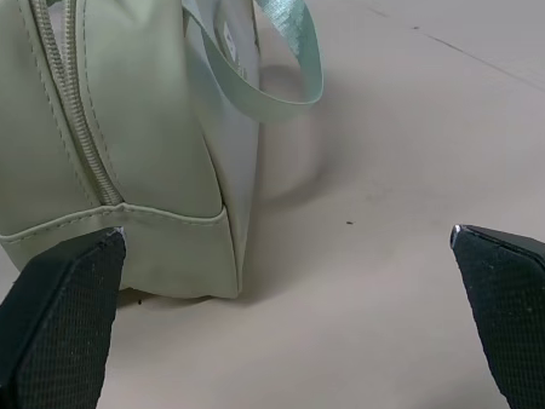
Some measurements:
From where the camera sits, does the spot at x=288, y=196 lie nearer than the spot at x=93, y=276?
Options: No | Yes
No
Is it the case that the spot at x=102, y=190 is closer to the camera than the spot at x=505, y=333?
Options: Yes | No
No
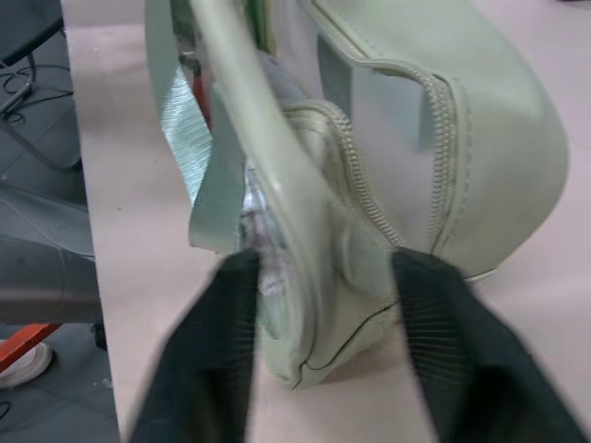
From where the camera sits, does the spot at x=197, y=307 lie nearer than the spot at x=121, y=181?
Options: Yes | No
Yes
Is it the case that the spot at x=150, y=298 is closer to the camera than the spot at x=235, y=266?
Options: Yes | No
No
